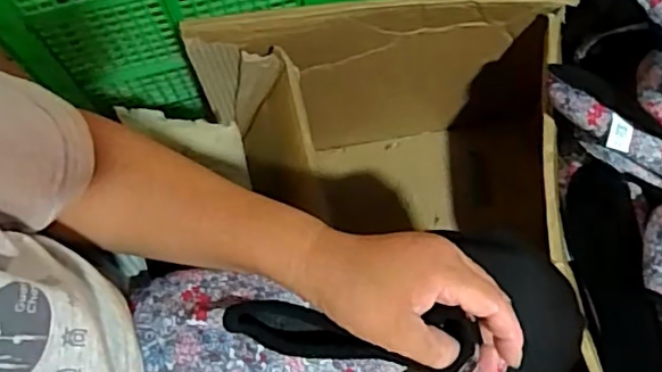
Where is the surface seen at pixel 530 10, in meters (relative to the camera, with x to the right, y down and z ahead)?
(0.224, -0.197, 0.728)

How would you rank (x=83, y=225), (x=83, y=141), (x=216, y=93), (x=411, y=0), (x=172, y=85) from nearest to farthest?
(x=83, y=141) → (x=83, y=225) → (x=411, y=0) → (x=216, y=93) → (x=172, y=85)

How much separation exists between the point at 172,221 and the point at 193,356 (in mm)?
88

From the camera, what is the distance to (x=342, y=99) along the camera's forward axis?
0.88 meters

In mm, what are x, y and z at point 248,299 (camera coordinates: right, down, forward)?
(-54, 74, 427)

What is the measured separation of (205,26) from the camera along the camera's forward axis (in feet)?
2.39

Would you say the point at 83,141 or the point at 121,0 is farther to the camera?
the point at 121,0

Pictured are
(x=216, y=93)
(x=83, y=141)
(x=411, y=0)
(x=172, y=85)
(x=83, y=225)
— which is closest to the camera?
(x=83, y=141)

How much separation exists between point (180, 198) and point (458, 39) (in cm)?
47.8

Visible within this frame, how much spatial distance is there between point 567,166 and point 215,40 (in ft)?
1.37

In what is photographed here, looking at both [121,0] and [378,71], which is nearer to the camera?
[121,0]

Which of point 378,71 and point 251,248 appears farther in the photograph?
point 378,71

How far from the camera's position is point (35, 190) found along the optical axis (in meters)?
0.35

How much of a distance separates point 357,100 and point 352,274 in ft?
1.73

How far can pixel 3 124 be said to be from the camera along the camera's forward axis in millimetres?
337

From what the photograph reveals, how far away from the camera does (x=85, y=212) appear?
41.9cm

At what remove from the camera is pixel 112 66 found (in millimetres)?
848

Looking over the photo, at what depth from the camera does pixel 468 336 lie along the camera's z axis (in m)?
0.39

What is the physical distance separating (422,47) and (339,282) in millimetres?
478

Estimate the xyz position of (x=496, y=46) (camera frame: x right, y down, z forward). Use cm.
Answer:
(20.2, -17.1, 79.2)

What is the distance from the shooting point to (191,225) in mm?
414

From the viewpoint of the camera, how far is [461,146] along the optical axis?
97.2 cm

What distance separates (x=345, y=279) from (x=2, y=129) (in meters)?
0.20
